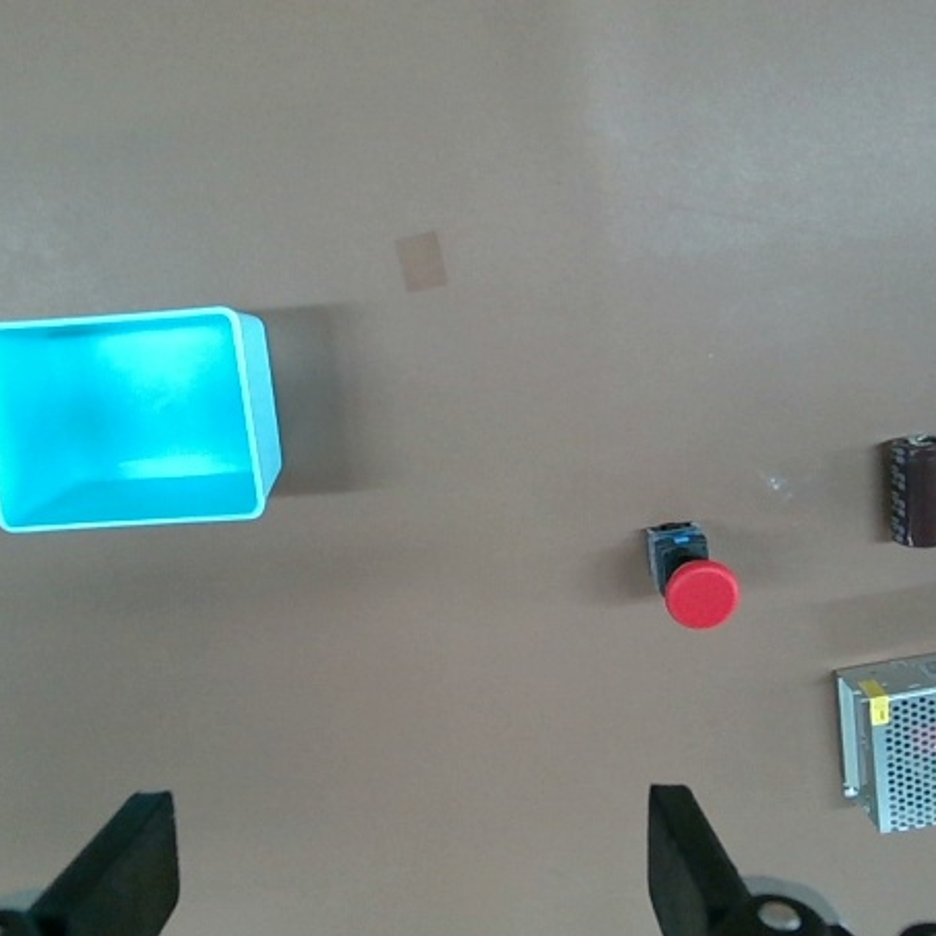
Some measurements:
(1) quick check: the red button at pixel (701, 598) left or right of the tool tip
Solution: Right.
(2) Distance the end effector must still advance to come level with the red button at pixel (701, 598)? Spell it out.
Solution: Two hundred fifty-eight millimetres.
